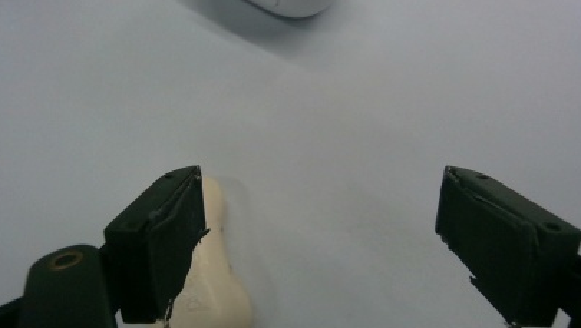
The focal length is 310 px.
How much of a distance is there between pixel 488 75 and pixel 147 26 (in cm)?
26.6

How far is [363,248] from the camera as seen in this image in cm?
18.5

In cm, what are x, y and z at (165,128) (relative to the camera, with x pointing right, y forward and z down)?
(-8.5, 21.4, -2.5)

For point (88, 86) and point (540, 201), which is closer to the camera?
point (540, 201)

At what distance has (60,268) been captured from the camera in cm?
6.0

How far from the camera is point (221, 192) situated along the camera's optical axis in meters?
0.181

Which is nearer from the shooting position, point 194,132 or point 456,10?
point 194,132

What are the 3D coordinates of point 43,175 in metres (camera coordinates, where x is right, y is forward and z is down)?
(-0.159, 0.201, 0.007)

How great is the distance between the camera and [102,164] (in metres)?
0.204

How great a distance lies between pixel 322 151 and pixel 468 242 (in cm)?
13.4

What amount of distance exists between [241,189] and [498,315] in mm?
165

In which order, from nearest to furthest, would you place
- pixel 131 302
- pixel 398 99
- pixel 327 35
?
1. pixel 131 302
2. pixel 398 99
3. pixel 327 35

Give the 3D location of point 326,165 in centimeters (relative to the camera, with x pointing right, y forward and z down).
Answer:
(2.4, 20.5, 0.1)

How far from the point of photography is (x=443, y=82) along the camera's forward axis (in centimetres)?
22.9

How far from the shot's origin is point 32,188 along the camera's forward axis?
19.8 centimetres

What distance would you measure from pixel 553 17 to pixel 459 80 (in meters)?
0.109

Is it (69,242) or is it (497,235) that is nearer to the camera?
(497,235)

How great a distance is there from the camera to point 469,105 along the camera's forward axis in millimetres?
222

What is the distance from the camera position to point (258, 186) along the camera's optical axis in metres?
0.199

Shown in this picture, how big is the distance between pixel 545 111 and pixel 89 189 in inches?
12.46

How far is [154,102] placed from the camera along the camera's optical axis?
22.2 centimetres

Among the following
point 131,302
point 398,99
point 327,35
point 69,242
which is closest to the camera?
point 131,302
